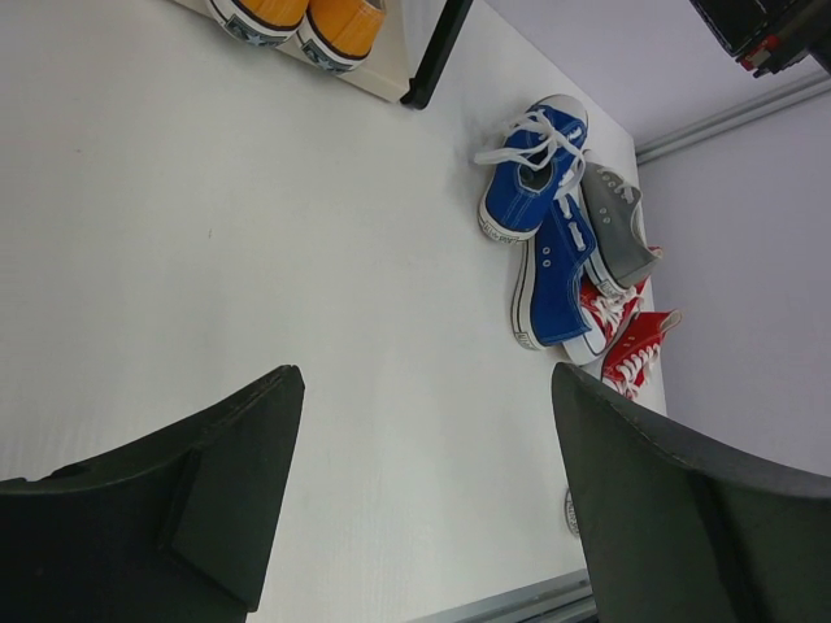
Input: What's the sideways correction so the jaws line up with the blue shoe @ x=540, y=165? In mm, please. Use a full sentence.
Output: The sideways correction needed to align the end effector with the blue shoe @ x=540, y=165 is 117 millimeters right.
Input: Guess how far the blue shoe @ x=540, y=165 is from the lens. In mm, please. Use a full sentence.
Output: Seen from the camera, the blue shoe @ x=540, y=165 lies at a depth of 521 millimeters.
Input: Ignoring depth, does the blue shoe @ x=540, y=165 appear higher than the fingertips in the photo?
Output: Yes.
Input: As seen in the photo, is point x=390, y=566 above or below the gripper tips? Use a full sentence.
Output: Point x=390, y=566 appears below the gripper tips in the photo.
